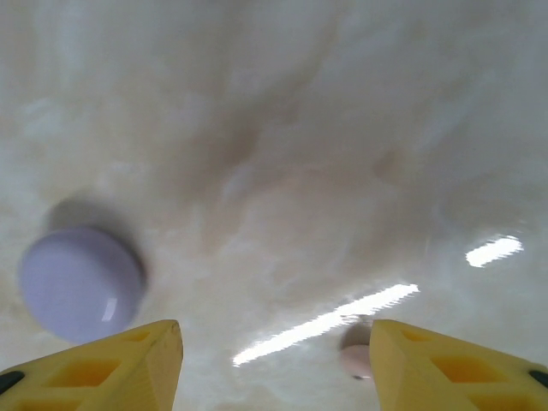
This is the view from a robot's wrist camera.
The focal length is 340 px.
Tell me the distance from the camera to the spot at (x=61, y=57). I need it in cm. 12.3 centimetres
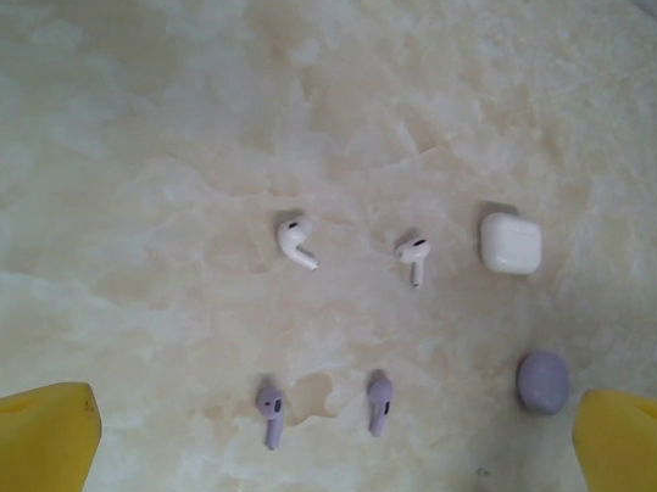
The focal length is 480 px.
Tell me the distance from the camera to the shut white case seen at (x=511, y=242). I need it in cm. 35.4 centimetres
